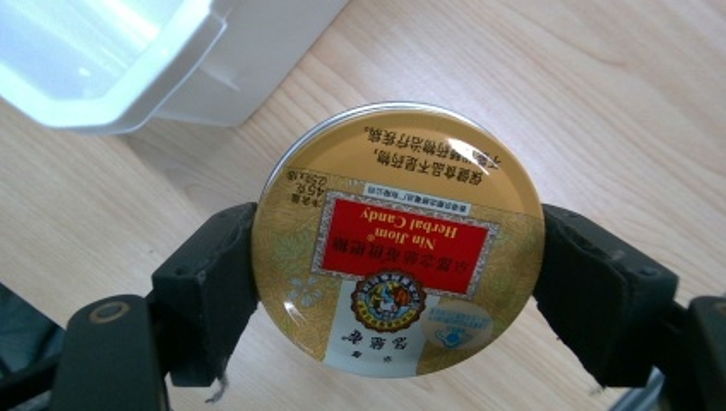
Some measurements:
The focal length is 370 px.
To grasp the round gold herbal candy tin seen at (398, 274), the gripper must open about 5.9 cm.
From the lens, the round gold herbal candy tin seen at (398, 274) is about 7.7 cm away.
